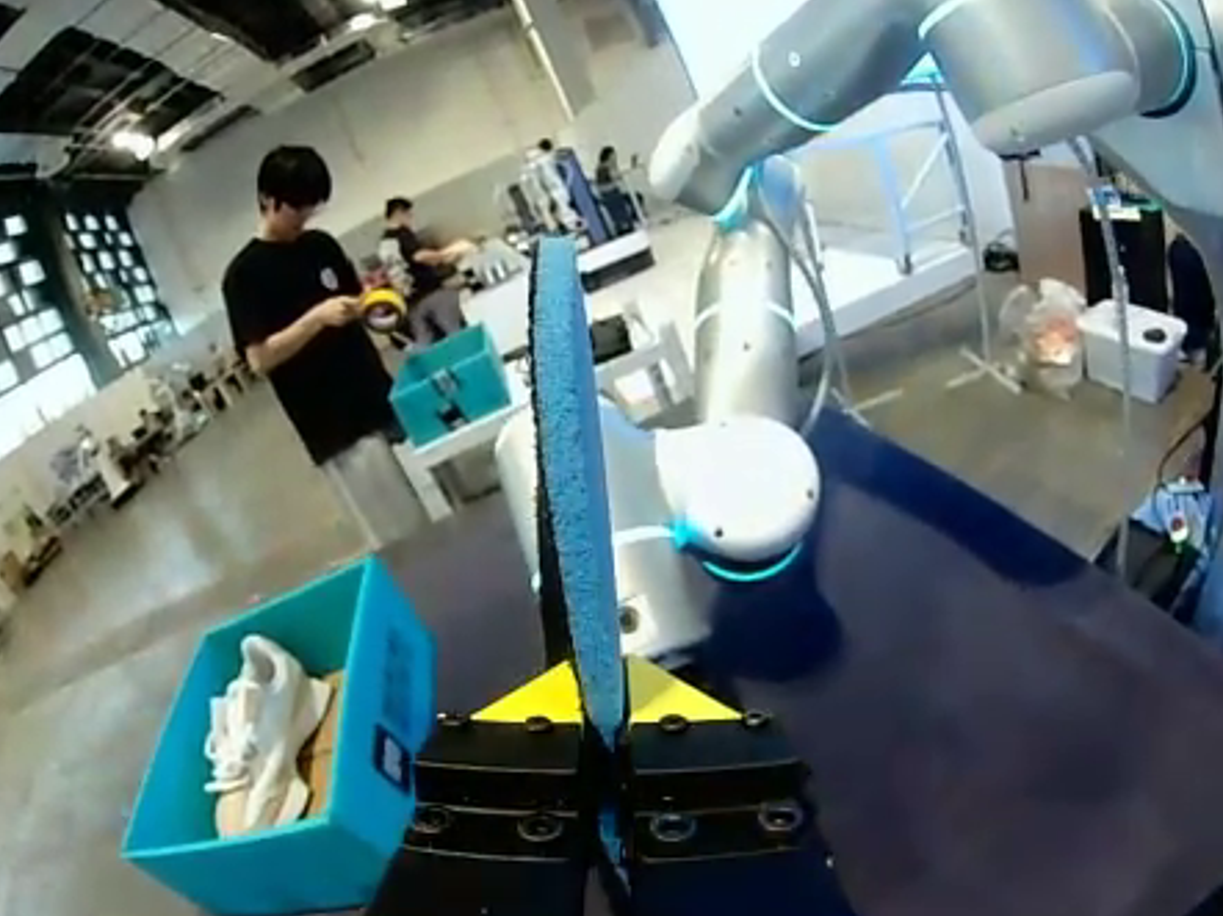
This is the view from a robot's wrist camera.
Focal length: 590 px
**Question:** On the screen, to get to the shoebox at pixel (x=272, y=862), which vertical direction does the blue box at pixel (x=452, y=380) need to take?
**Answer:** down

**Question:** Would a robot that picked up the blue box at pixel (x=452, y=380) and carried it to the shoebox need to move it farther from the camera or closer to the camera?
**Answer:** closer

**Question:** Is the width of the blue box at pixel (x=452, y=380) too great for fingers that open to 10 centimetres?
**Answer:** yes

